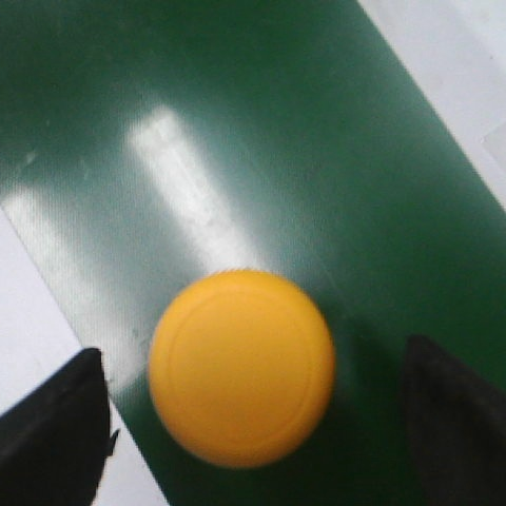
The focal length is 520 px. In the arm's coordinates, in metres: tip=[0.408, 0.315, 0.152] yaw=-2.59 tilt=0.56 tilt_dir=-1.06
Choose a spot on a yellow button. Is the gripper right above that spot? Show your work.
Yellow button: at (242, 371)
Where the gripper would land: (263, 383)
Error right in the picture ≈ -0.004 m
Error up in the picture ≈ 0.003 m
Picture right, in the arm's axes = (cos(yaw), sin(yaw)) = (cos(-2.59), sin(-2.59)) = (-0.852, -0.524)
Picture up, in the arm's axes = (-sin(yaw), cos(yaw)) = (0.524, -0.852)
Move = error right · picture right + error up · picture up = -0.004 · (-0.852, -0.524) + 0.003 · (0.524, -0.852) = (0.005, 0.000) m
Goal = tip + move = (0.408, 0.315) + (0.005, 0.000) = (0.413, 0.315) m
Length of the move = √(0.005² + 0.000²) = 0.005 m
Lined up (within 0.02 m)? 0.005 < 0.02, so yes
